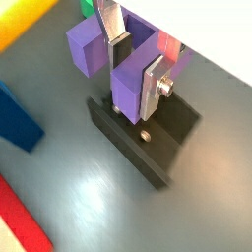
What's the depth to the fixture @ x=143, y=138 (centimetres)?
About 21.4 centimetres.
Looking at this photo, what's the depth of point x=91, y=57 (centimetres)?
That's 17.8 centimetres.
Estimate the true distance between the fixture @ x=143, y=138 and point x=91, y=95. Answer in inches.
It comes to 3.7 inches.
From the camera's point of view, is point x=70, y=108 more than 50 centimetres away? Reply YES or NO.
NO
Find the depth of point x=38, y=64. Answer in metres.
I'd say 0.255 metres.
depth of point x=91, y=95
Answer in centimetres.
Maybe 24.2 centimetres.
